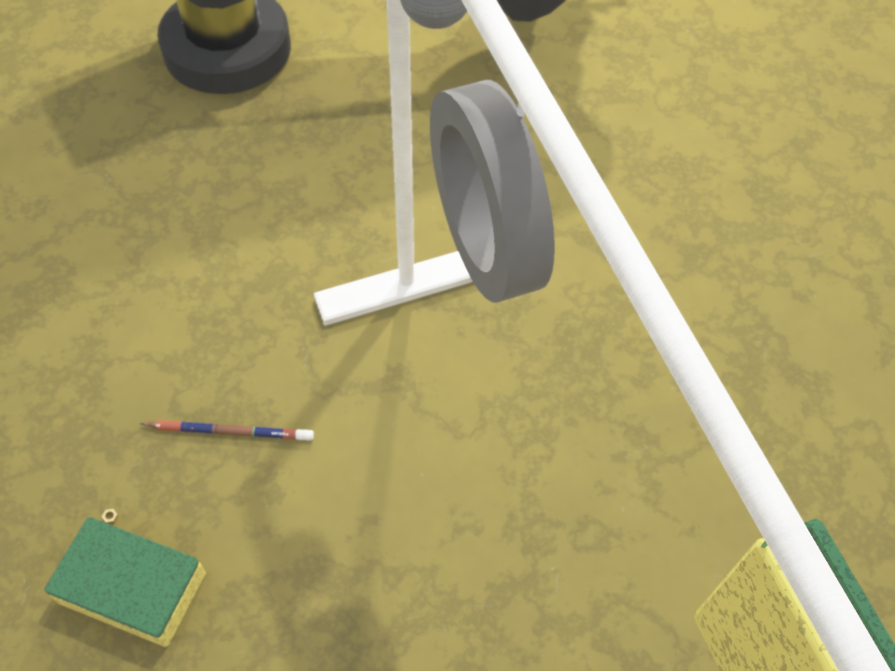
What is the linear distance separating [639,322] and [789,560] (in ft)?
1.794

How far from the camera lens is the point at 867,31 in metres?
1.053

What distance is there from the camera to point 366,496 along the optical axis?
2.500ft

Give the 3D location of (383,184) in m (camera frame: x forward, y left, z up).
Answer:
(0.928, 0.061, 0.143)

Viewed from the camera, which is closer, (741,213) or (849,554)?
(849,554)

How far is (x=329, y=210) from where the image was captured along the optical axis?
2.989 ft

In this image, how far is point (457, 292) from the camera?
2.838ft

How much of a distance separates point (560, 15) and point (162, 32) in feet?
1.372

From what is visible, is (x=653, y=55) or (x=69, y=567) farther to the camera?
(x=653, y=55)

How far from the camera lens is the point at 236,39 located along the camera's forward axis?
0.965 metres

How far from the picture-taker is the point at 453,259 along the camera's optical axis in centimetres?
86.9

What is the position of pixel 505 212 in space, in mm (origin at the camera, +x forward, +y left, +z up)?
(442, -26, 56)

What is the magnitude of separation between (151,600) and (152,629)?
2.0cm

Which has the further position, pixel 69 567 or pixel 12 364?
pixel 12 364

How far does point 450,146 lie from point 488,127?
7.1cm

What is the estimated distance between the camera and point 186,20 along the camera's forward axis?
950 mm

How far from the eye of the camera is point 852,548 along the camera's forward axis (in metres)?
0.747

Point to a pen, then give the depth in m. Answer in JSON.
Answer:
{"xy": [230, 430], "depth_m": 0.782}
